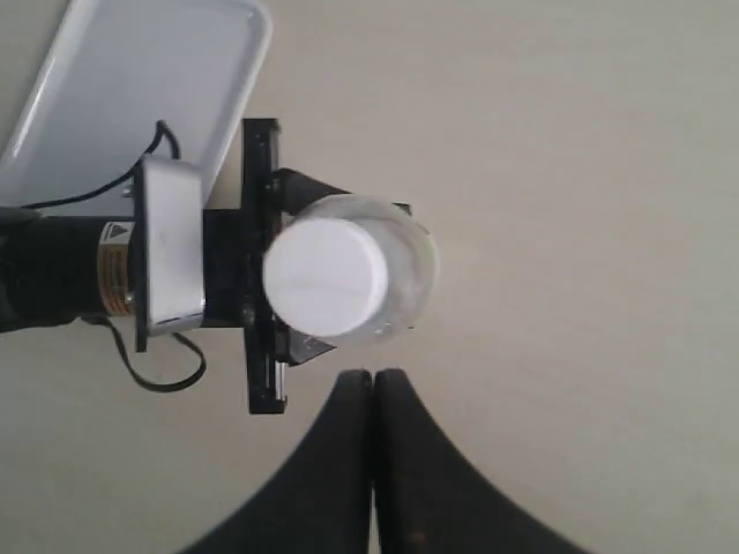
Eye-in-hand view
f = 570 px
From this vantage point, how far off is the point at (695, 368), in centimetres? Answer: ~36.7 centimetres
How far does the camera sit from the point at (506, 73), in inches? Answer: ~16.8 inches
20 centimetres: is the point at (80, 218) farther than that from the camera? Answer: Yes
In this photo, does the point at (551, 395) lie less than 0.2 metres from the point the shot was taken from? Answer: No
